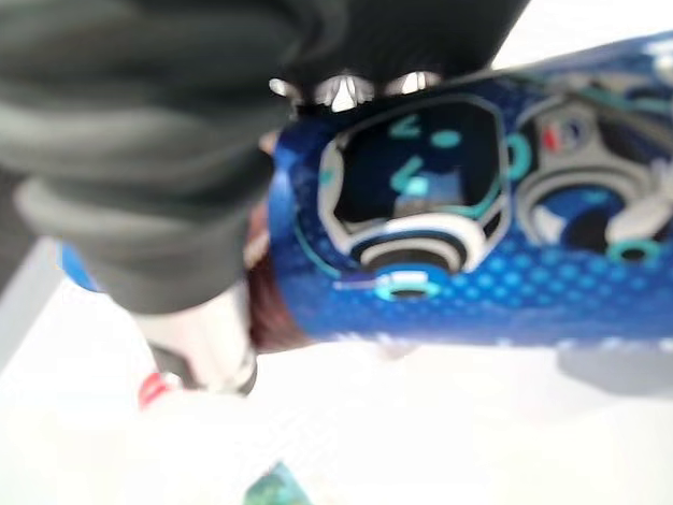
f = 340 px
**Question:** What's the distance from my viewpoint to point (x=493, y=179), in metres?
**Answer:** 0.065m

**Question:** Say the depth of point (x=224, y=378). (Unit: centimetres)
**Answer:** 8.6cm

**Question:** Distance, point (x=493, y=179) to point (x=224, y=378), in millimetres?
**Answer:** 77mm

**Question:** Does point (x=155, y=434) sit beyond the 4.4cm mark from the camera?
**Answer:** yes

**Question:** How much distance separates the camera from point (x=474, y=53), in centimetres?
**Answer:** 7.4cm

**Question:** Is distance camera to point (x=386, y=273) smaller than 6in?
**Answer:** yes

